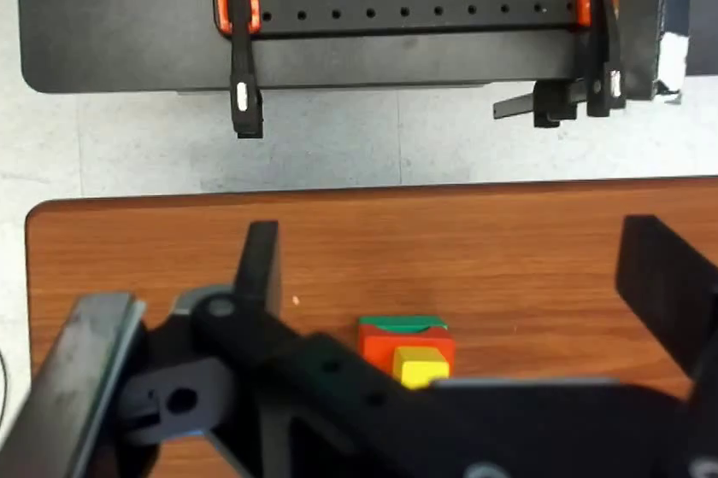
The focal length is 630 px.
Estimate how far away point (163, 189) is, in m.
1.222
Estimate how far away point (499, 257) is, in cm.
49.0
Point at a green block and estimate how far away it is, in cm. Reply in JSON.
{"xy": [390, 323], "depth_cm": 46.2}
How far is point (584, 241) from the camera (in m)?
0.495
